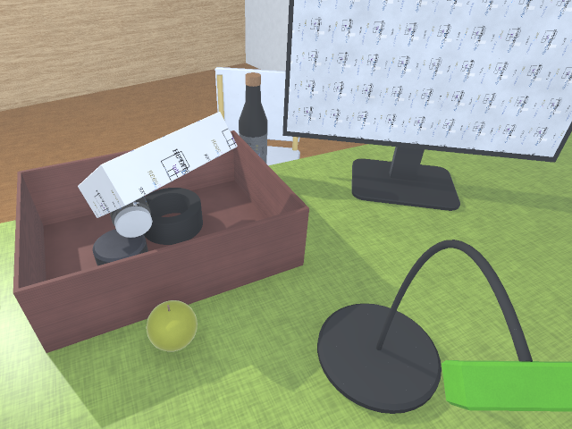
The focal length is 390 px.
**Distance of the bottle seen at <254, 117> from the lens? [mm] Roughly is fine. Just the number.**
770

**Depth of the spot at pixel <256, 206> minus depth of the box seen at <155, 164>? [mm] Roughly is fine. Just the number.**
272

**Given the spot at pixel <155, 297> and the spot at pixel <251, 180>, return the one farther from the camera.**
spot at pixel <251, 180>

**The spot at pixel <96, 206> is how far from the camera? [mm] Roughly is fine. Just the number.**
576

**What's the distance from my viewpoint to the spot at pixel <120, 251>? [mm] Roughly is fine. Just the number.**
613

**depth of the spot at pixel <243, 248>
[mm] Roughly is fine. Just the number.**
574

**What's the distance to the spot at pixel <385, 281> from the camera position? [mm] Roughly is fine. Just the number.**
646

